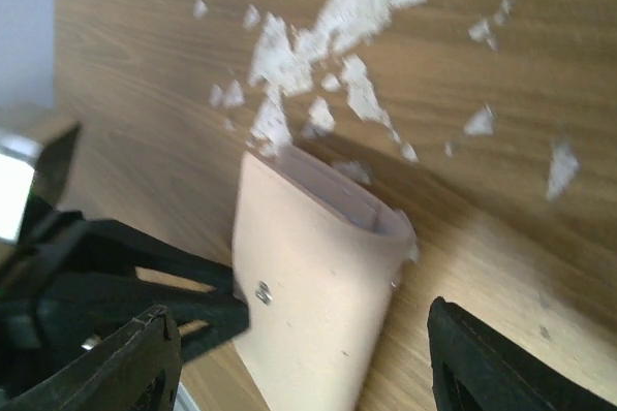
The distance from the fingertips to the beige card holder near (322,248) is four centimetres.
